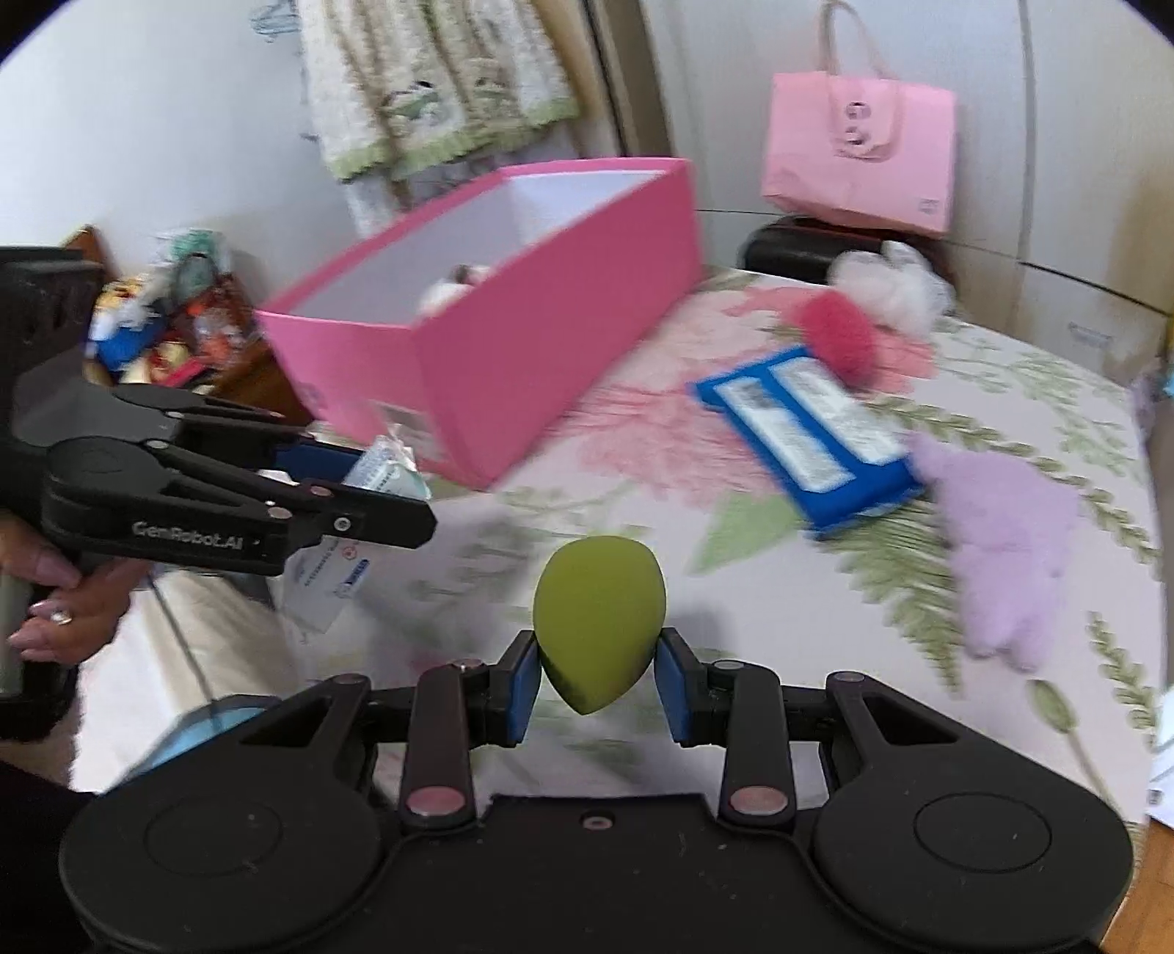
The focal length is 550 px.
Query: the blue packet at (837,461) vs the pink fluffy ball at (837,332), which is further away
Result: pink fluffy ball
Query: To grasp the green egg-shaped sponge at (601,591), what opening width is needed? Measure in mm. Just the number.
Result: 32
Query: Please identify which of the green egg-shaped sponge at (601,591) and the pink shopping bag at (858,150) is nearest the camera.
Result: green egg-shaped sponge
